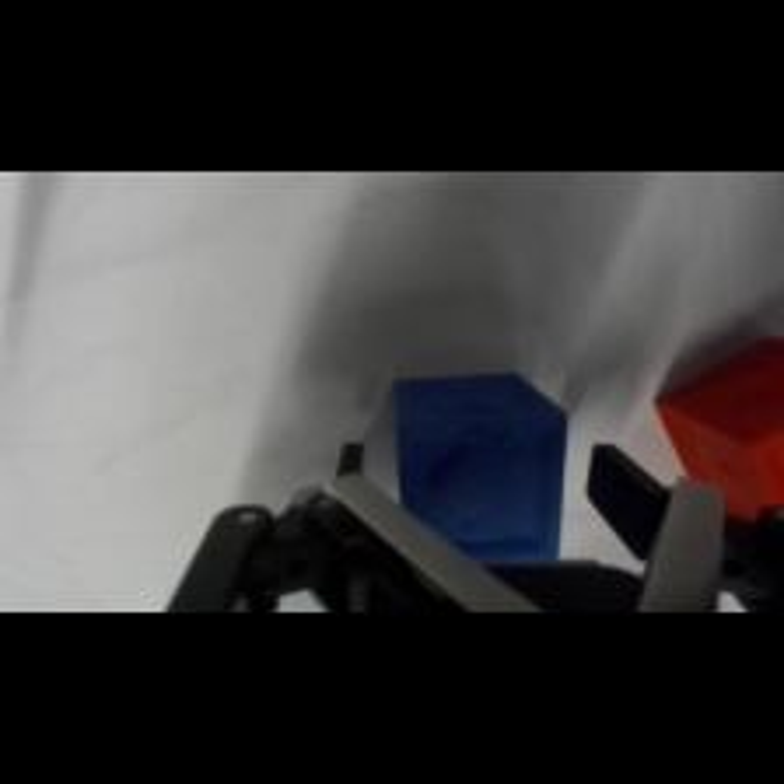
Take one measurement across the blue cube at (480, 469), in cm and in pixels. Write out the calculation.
Real size ≈ 5.4 cm
Edge pixels: (400, 469), (561, 469)
Size in pixels = 561 - 400 = 161 px
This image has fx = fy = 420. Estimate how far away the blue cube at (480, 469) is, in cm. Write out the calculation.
Distance from the camera = focal length * real size / size in pixels = 420 * 5.4 / 161 = 14.1 cm
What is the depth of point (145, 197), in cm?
16.3
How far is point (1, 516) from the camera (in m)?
0.20
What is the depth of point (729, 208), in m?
0.17
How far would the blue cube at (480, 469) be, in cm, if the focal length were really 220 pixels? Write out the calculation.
Distance from the camera = focal length * real size / size in pixels = 220 * 5.4 / 161 = 7.4 cm
